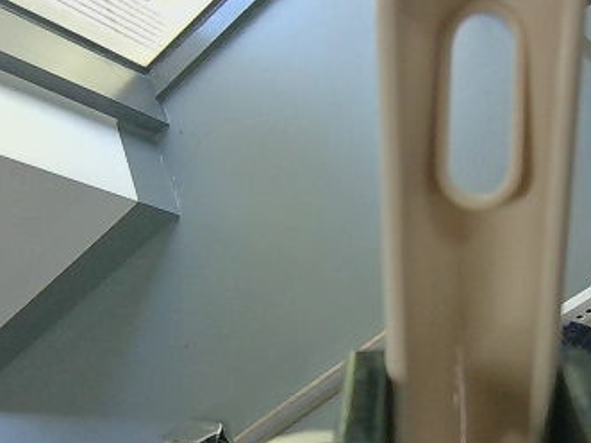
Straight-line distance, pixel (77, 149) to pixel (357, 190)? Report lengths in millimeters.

Approx. 720 millimeters

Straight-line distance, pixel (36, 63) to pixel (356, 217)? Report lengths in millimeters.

Approx. 898 millimeters

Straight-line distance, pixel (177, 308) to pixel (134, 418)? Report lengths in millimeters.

Approx. 279 millimeters

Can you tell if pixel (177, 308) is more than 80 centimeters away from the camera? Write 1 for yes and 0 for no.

1

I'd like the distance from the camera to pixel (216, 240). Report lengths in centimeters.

Approx. 203.1 centimeters

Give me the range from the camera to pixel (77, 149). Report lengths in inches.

Approx. 81.0 inches

